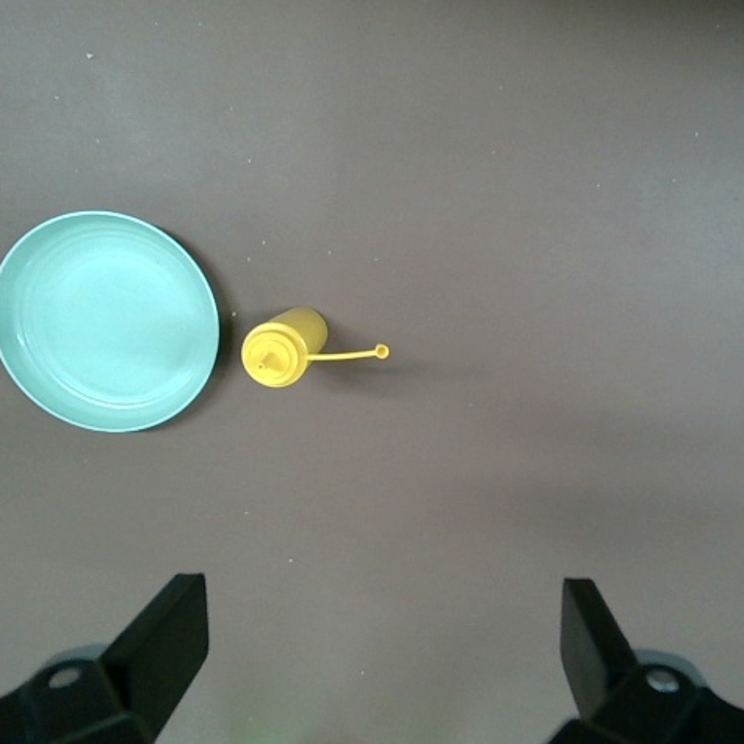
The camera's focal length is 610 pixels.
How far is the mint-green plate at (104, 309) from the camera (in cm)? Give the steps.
Actual size ≈ 19.7 cm
Opposite edges: (104, 212), (104, 429)
Apparent size = 429 − 212 = 217 px
Depth = focal length × actual size ÷ apparent size = 610 × 19.7 ÷ 217 = 55.4 cm
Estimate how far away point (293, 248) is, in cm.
55.5
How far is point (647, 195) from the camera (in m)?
0.565
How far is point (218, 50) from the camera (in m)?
0.519
